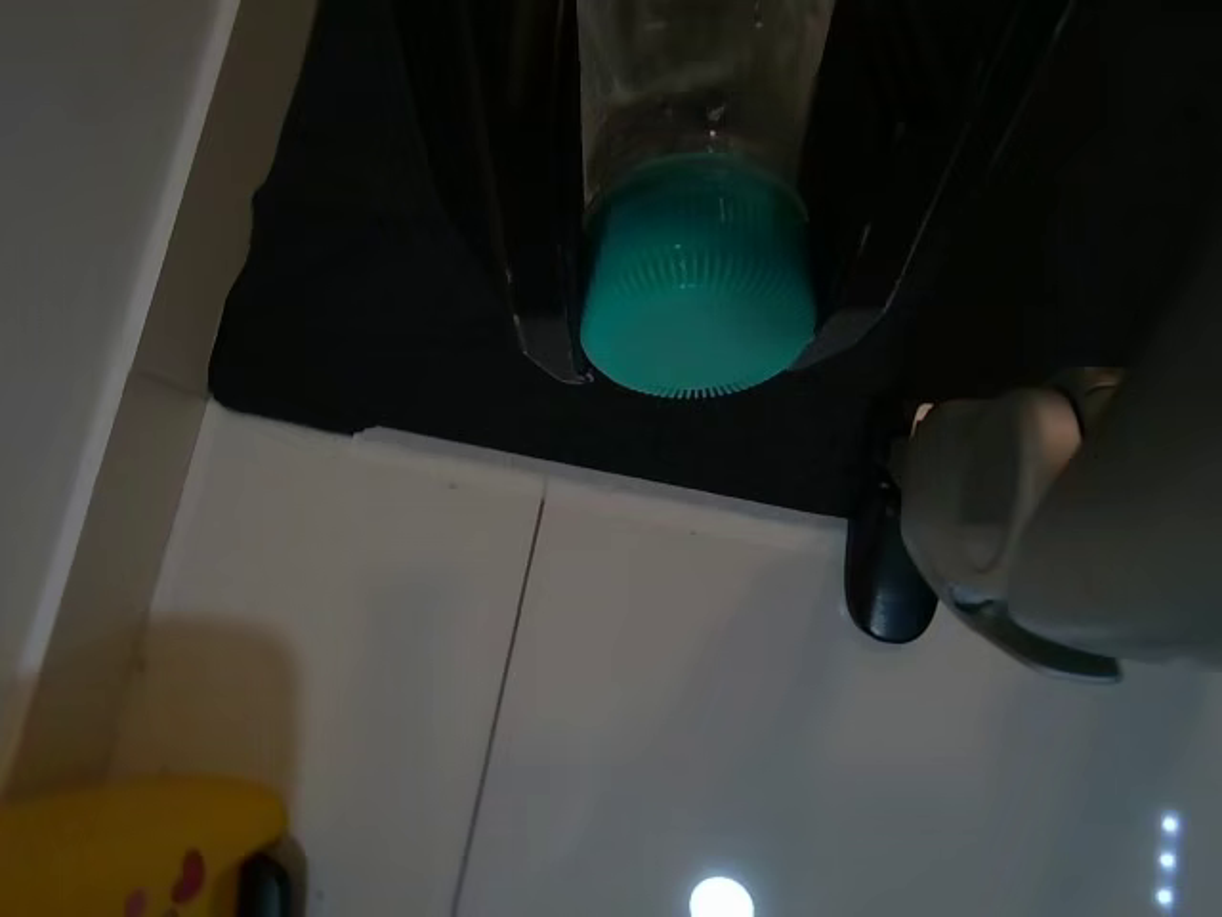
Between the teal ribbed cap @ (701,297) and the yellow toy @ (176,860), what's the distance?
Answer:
56.9 centimeters
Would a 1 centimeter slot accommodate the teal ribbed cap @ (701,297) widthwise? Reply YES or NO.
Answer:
NO
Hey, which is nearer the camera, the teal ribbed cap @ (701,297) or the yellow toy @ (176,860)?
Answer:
the teal ribbed cap
